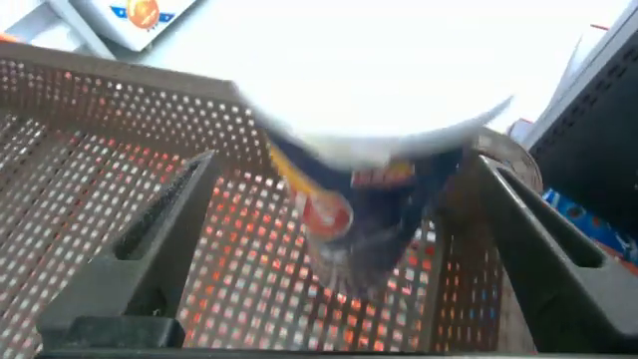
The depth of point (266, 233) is 10.4 in.
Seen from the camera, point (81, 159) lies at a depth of 12.4 in.
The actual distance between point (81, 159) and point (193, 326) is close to 8.0 in.
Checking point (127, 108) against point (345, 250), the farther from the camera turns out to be point (127, 108).
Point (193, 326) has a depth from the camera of 9.4 in.
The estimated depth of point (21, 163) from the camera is 12.7 in.
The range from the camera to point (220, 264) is 10.1 in.
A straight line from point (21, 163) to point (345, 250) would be 14.7 in long.
